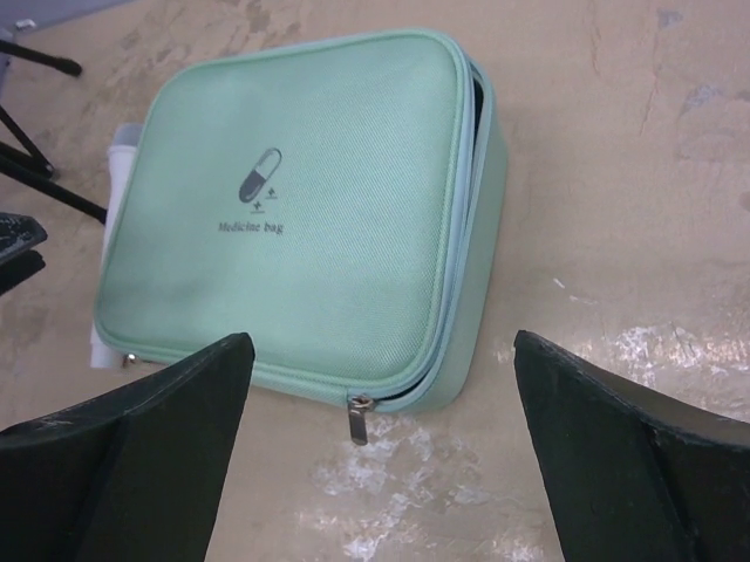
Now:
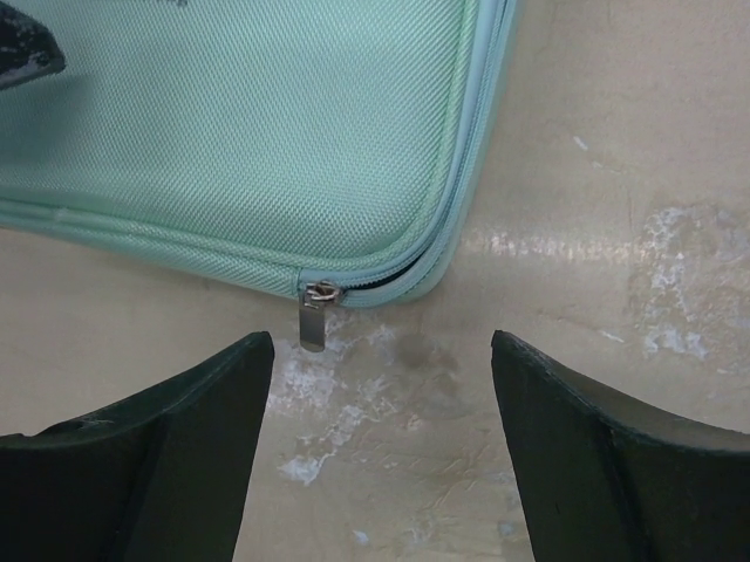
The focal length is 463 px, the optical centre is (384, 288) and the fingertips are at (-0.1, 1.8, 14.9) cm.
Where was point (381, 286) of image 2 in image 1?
[401, 397]
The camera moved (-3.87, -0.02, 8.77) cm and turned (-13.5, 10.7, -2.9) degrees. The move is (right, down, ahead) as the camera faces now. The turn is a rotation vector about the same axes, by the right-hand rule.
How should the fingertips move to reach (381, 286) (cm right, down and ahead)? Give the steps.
Match in image 1: (401, 397)
Lens distortion: small
Without the rotation = (401, 397) rotated by (13.5, -10.7, 2.9) degrees = (312, 285)
Shift in x = 312 - 381 = -69 px
Pixels from centre = 312 - 384 = -72 px
Depth = (focal length · move right - pixels from centre · move ahead) / shift = (463 · (-3.87) - (-72) · 8.77) / (-69) = (-1791.81 - (-631.44)) / (-69) = -1160.37 / (-69) = 16.8 cm
Right of the camera = (x - centre x) · depth / focal length = (381 - 384) · 16.8 / 463 = -0.1 cm
Down from the camera = (y - centre y) · depth / focal length = (286 - 288) · 16.8 / 463 = -0.1 cm
From the fingertips = (right, down, depth) - fingertips = (-0.1, -0.1, 16.8) - (-0.1, 1.8, 14.9) = (0.0, -1.9, 1.9) cm
Between the fingers? no
